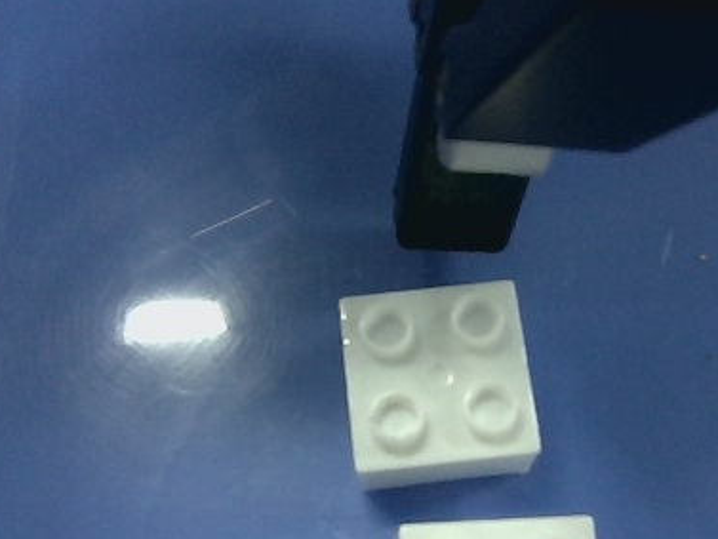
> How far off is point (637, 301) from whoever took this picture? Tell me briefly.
The camera is 0.175 m from point (637, 301).
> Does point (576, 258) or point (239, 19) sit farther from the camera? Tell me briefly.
Looks like point (239, 19).
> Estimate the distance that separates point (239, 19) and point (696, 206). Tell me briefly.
Around 0.109 m.
